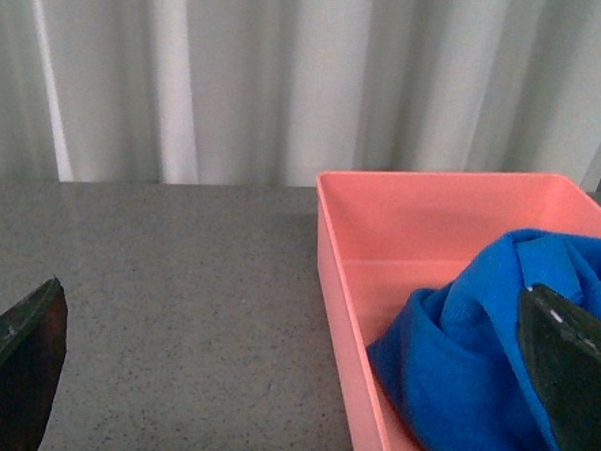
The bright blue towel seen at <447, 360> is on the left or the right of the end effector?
Right
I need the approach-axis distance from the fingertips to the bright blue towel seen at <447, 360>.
Around 187 mm
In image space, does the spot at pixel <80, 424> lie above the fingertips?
No
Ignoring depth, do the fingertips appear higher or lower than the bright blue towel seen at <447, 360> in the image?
Higher
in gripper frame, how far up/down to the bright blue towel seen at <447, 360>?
Down by 232 mm
